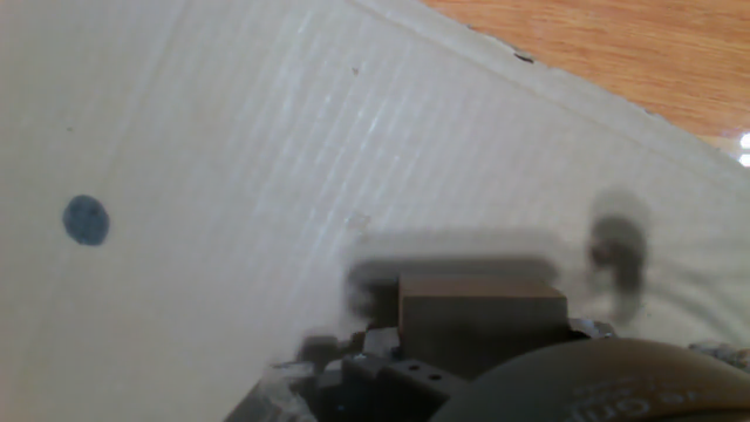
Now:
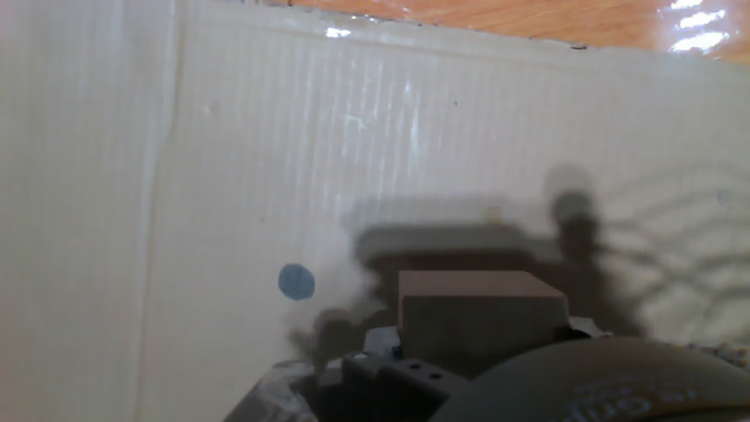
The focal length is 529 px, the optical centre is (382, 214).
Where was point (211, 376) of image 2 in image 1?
out of view
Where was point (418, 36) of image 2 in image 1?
out of view
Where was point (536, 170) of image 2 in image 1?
[428, 189]
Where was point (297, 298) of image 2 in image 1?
[74, 245]
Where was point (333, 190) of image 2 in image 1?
[169, 124]
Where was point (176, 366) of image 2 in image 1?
out of view
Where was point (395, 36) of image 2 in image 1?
out of view
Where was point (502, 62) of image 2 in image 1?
[428, 44]
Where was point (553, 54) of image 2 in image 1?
[493, 57]
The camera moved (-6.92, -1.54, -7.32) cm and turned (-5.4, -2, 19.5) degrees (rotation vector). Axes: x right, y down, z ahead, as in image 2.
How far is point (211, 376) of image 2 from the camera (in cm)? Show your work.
Same point in image 1: out of view, so can't triangulate
Estimated depth ≈ 32.4 cm
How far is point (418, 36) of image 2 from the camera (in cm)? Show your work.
Same point in image 1: out of view, so can't triangulate
Estimated depth ≈ 30.0 cm
